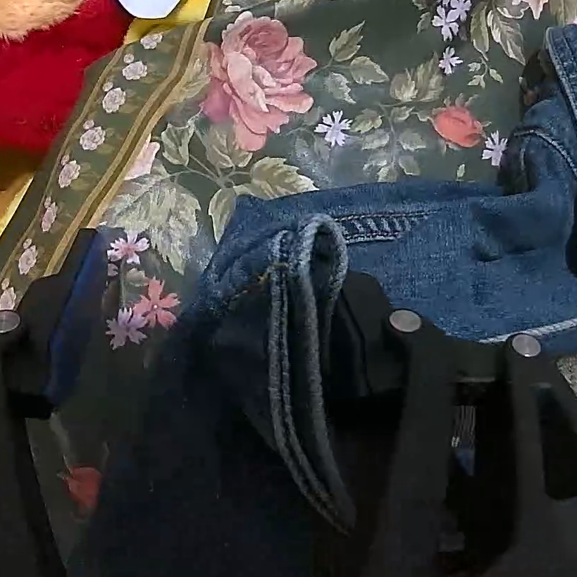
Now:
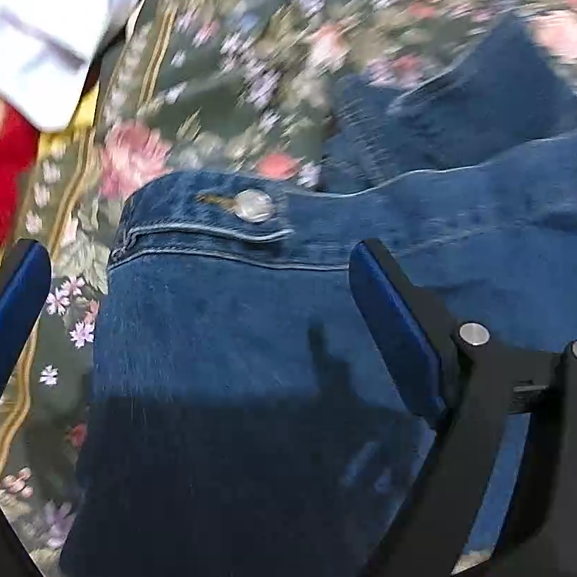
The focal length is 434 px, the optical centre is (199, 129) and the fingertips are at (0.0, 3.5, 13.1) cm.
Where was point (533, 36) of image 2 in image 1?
out of view
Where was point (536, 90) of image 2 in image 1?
out of view
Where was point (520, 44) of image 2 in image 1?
out of view
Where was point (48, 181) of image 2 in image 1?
[127, 78]
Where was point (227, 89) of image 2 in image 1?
[406, 1]
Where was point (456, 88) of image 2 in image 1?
out of view
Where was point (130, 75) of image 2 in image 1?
out of view
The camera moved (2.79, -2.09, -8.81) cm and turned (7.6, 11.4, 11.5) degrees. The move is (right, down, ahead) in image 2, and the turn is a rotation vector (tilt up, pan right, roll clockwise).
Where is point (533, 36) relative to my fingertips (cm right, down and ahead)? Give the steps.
Match in image 1: out of view, so can't triangulate
Depth by eye ≈ 22.1 cm
Right of the camera ≈ 22.4 cm
Down from the camera ≈ -6.2 cm
From the fingertips = (right, down, depth) - fingertips = (22.4, -6.2, 22.1) - (0.0, 3.5, 13.1) = (22.4, -9.7, 9.0) cm
Between the fingers? no
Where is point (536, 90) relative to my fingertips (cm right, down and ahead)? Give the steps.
Match in image 1: out of view, so can't triangulate
Depth by eye ≈ 21.6 cm
Right of the camera ≈ 21.7 cm
Down from the camera ≈ -2.5 cm
From the fingertips = (right, down, depth) - fingertips = (21.7, -2.5, 21.6) - (0.0, 3.5, 13.1) = (21.7, -6.0, 8.5) cm
Between the fingers? no
